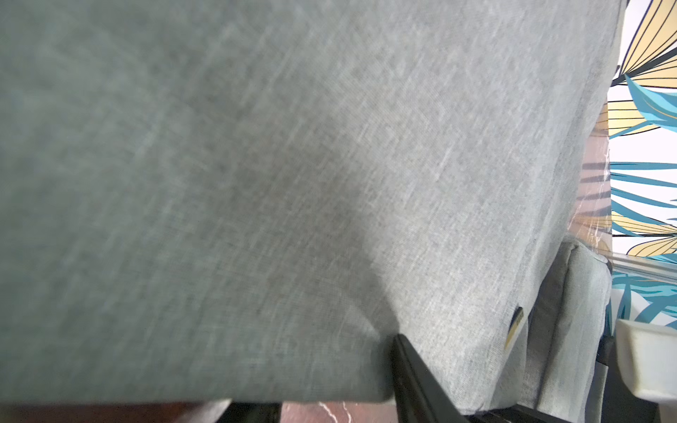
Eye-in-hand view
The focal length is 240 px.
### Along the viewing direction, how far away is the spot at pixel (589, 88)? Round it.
15 cm

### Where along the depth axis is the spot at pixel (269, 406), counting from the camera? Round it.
7 cm

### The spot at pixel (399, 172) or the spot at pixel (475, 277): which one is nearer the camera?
The spot at pixel (399, 172)

